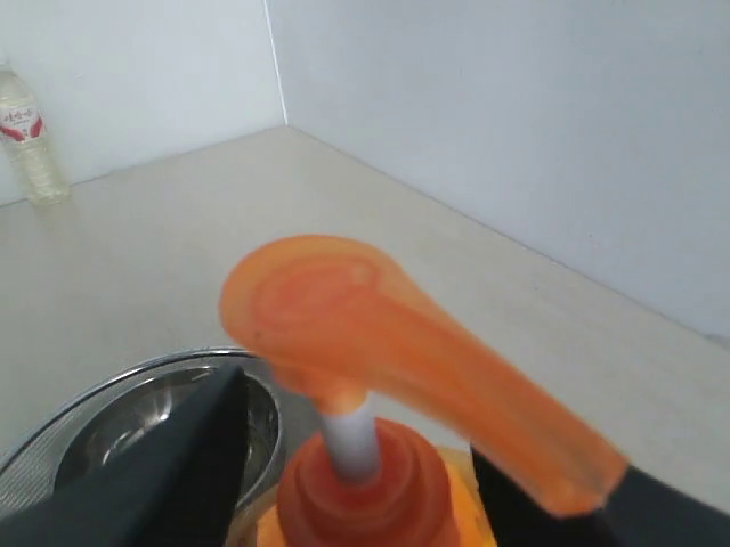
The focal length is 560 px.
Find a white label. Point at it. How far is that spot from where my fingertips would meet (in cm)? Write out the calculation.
Where the fingertips would meet: pixel (361, 399), depth ≈ 12.0 cm
White label: pixel (21, 124), depth ≈ 83.1 cm
Forward = object depth - fingertip depth = 83.1 - 12.0 = 71.1 cm
Right of the fingertips ≈ -50.1 cm
Down from the fingertips ≈ -21.6 cm
Straight-line distance = √(forward² + right² + down²) = √(71.1² + (-50.1)² + (-21.6)²) = 89.6 cm
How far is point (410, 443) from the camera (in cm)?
11.4
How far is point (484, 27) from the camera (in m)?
0.59
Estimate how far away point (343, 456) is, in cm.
10.3
